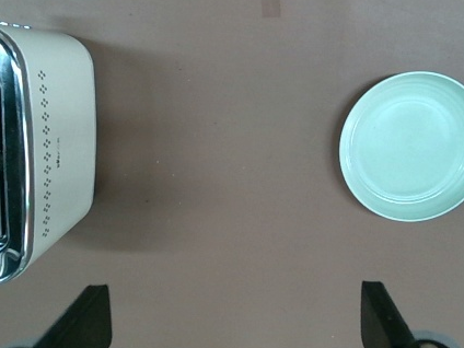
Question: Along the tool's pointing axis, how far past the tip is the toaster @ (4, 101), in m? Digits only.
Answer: 0.210

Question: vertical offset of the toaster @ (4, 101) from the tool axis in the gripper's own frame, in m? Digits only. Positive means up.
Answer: 0.072

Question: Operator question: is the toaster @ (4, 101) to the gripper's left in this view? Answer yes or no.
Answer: Yes.

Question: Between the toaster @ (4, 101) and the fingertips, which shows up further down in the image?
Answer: The fingertips.

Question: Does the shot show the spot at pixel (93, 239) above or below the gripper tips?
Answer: Above.

